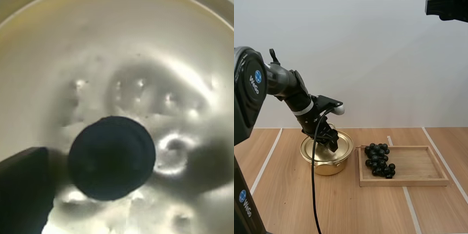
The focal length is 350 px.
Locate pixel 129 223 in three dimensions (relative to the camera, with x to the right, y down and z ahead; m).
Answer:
(0.005, 0.039, 0.132)

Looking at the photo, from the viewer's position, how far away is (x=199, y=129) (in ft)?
0.421

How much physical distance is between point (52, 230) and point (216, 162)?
0.065 m

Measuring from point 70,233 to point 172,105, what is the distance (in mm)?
59

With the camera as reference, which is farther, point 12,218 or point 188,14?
point 188,14

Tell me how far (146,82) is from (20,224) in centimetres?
6.1

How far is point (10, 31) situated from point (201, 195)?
0.094 meters

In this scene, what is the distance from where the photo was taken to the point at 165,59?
13.0 cm

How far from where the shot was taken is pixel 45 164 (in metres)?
0.126

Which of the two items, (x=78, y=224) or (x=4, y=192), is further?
(x=78, y=224)

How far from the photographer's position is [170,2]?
13.2 centimetres

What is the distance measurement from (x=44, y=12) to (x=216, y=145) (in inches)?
3.23

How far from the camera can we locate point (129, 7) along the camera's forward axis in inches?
5.22

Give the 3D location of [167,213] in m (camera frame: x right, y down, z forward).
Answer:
(0.019, 0.035, 0.131)

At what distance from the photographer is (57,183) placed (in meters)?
0.134

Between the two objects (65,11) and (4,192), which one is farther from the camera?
(65,11)

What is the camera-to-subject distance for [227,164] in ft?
0.426

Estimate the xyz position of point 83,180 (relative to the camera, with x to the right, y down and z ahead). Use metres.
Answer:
(-0.010, 0.019, 0.111)

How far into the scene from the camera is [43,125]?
5.32 inches

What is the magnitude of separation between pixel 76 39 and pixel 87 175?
52 mm

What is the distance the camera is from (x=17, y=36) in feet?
0.450
